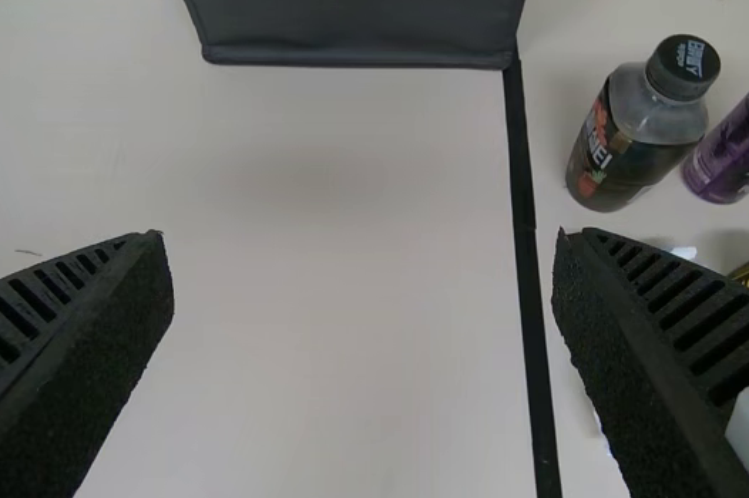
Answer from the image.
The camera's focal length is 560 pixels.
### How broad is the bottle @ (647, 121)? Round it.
About 0.08m.

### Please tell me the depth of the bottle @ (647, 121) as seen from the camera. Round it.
About 0.37m.

